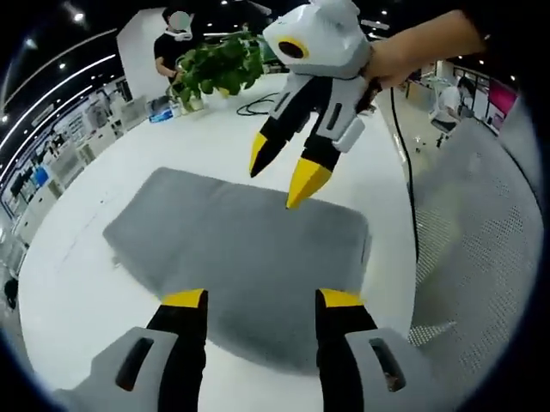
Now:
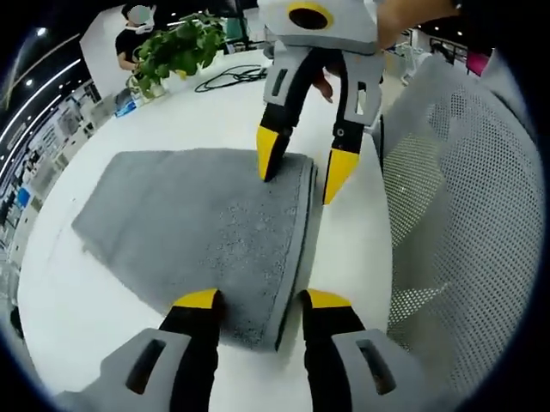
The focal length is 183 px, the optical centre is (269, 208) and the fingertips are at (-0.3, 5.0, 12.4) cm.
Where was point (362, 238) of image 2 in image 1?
[389, 273]
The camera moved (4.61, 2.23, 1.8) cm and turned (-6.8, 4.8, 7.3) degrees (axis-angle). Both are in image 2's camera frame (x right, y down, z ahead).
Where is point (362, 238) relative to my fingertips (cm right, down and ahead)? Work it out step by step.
In image 1: (389, 273)
Lens distortion: too large to triangulate
Depth ≈ 14.3 cm
Right of the camera ≈ 8.1 cm
Down from the camera ≈ 2.6 cm
From the fingertips = (right, down, depth) - fingertips = (8.1, 2.6, 14.3) - (-0.3, 5.0, 12.4) = (8.4, -2.4, 1.9) cm
Between the fingers? no
